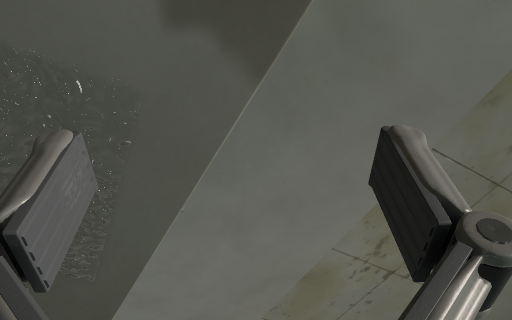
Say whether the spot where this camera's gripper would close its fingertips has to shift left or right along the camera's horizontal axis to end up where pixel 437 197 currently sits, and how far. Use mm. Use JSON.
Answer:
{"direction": "right", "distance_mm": 54}

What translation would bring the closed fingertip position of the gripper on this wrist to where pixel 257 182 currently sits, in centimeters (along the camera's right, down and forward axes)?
(1.3, 8.6, 135.3)

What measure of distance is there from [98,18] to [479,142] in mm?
1428

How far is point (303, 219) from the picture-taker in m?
1.609

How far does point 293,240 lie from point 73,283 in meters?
1.254

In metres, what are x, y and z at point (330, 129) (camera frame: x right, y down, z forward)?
(0.255, -0.104, 1.357)

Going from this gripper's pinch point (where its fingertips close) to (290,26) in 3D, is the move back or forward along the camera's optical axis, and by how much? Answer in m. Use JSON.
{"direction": "forward", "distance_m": 0.181}

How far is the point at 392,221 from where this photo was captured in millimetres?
122

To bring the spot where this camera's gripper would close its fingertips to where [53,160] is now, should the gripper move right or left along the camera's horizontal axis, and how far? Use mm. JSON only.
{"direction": "left", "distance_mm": 50}

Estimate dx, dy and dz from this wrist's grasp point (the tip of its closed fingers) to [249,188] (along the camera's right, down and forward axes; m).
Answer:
(-0.017, 0.109, 1.370)

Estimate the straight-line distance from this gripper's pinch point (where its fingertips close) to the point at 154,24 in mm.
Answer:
220

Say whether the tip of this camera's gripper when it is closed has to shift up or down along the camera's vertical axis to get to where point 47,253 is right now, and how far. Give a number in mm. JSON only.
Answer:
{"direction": "down", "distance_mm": 26}

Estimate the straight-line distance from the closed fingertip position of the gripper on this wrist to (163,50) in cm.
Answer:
22.1

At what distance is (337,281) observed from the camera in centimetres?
185.8

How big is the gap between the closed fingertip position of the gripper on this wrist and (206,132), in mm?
243

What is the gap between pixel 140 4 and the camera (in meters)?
0.305

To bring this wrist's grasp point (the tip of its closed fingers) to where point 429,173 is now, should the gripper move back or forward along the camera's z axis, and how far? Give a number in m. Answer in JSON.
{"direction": "back", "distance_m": 0.027}

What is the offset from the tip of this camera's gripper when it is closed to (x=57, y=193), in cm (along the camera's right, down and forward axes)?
(-4.8, 1.1, -2.6)

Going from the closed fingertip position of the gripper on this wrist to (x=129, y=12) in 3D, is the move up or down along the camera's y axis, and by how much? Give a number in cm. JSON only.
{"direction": "up", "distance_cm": 11.3}

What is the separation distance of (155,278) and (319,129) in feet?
3.411
